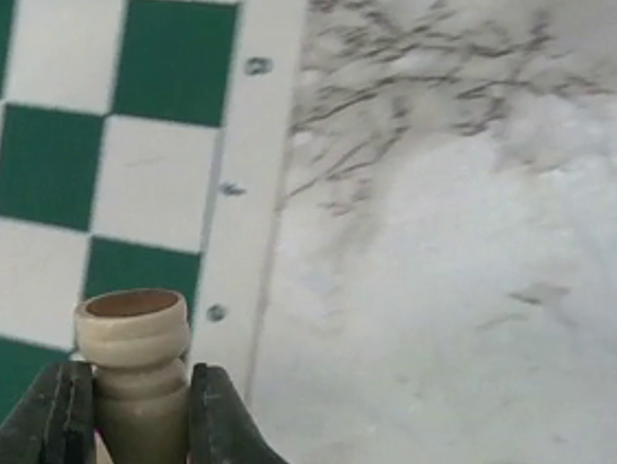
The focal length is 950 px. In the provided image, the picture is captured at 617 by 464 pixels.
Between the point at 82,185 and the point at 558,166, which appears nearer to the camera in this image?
the point at 558,166

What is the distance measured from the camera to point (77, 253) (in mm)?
291

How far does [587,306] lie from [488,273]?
0.026 m

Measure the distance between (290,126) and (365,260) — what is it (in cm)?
4.4

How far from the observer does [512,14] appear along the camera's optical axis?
26.8 cm

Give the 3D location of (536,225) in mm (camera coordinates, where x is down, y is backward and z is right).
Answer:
(-2, -265, 60)

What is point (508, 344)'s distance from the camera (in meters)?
0.266

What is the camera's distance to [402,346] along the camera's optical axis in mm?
271

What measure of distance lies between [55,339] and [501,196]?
0.139 meters

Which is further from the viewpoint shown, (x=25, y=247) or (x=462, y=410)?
(x=25, y=247)

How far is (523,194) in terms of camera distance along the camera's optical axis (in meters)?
0.266

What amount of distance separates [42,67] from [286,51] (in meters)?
0.078

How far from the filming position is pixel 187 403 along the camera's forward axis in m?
0.142

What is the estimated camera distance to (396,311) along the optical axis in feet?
0.892

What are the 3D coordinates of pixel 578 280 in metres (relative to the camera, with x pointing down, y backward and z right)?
(0.013, -0.263, 0.070)

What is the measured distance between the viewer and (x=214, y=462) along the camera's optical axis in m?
0.099

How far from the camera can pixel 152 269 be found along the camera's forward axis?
11.25 inches

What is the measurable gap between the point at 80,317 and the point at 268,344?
141mm

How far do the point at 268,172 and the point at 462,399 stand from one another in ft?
0.274

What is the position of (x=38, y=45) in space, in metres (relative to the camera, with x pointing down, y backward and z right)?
(-0.059, -0.296, -0.086)
